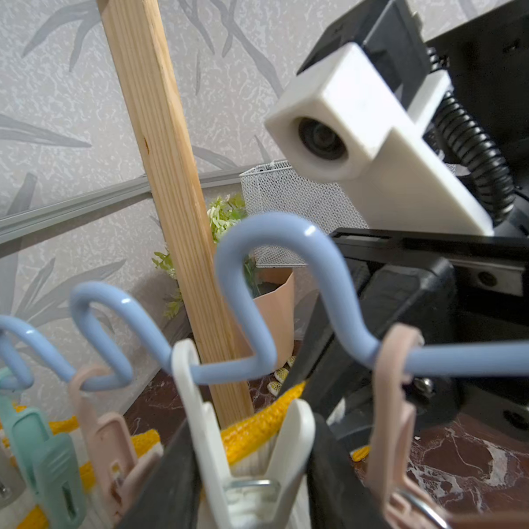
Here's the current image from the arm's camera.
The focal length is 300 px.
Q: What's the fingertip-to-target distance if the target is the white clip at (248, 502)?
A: Around 0.7 in, I'd say.
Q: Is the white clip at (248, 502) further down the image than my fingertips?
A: Yes.
